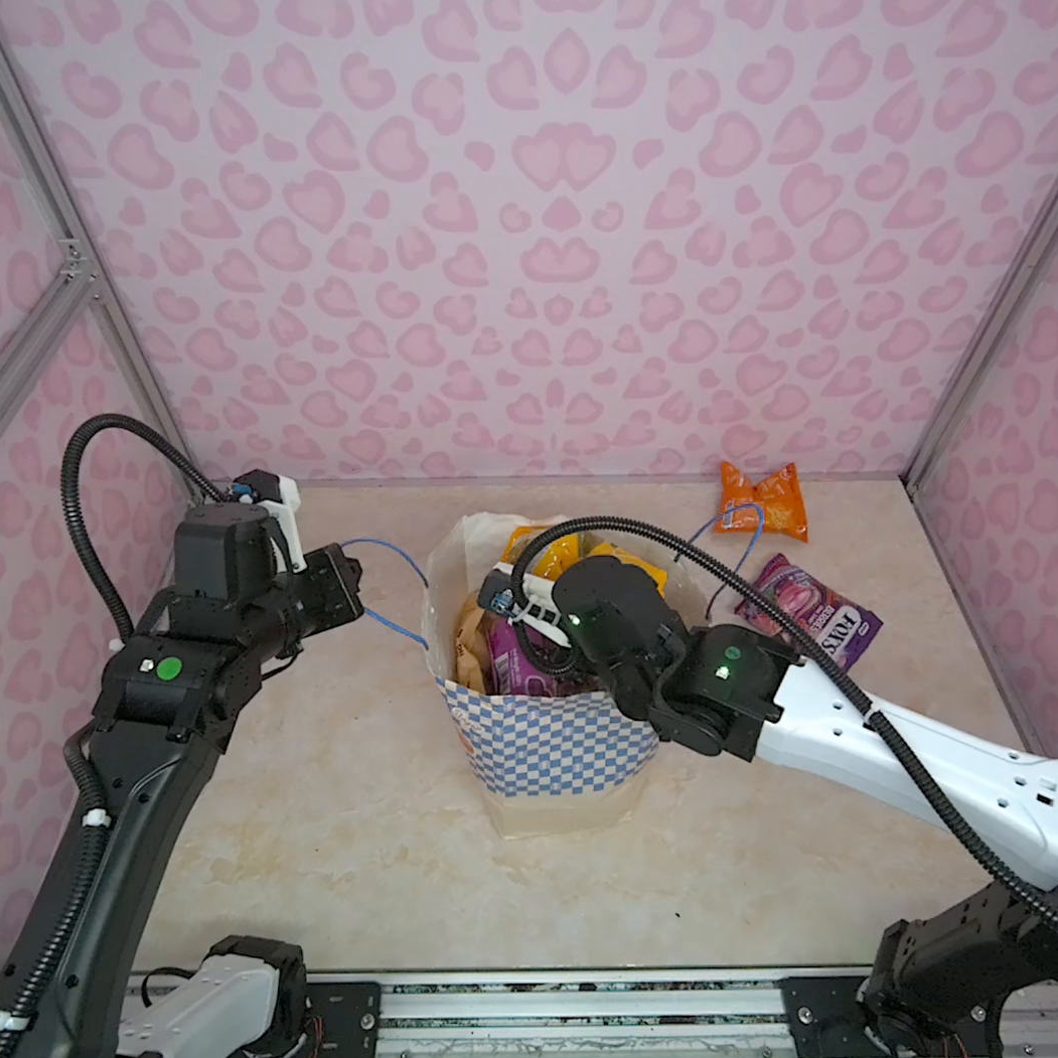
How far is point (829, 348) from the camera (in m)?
1.08
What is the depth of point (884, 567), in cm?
113.0
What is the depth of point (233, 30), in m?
0.78
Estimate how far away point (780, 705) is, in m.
0.49
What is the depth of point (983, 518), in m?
1.12
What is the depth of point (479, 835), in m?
0.87
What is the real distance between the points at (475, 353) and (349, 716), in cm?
53.1
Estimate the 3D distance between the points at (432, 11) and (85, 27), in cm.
35.7
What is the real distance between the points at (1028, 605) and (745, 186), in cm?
67.3
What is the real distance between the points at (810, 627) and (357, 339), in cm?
74.3
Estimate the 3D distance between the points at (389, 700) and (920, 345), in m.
0.90
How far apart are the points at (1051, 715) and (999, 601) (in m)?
0.18
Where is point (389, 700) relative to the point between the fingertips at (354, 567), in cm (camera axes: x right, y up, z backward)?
-0.9, -18.0, -25.0
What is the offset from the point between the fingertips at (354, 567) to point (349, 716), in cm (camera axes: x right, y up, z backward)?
-5.7, -19.7, -23.5
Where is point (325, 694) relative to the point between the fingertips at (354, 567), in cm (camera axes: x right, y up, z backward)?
-9.3, -17.3, -25.5
